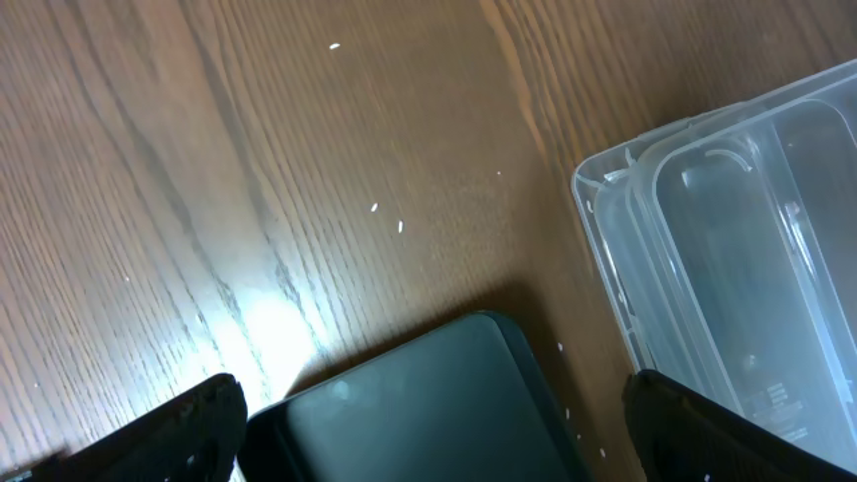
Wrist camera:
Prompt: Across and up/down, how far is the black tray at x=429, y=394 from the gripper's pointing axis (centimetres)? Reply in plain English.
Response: Move 0.1 centimetres to the left and 15.0 centimetres down.

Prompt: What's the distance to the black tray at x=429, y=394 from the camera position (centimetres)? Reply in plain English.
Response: About 29.5 centimetres.

